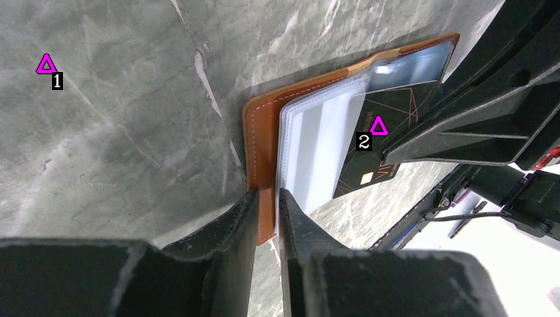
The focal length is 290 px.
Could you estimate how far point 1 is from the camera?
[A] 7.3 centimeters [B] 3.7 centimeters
[A]
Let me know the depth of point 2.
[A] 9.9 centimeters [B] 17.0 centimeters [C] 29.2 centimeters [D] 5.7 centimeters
[B]
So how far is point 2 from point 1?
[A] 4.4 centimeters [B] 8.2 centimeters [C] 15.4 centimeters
[C]
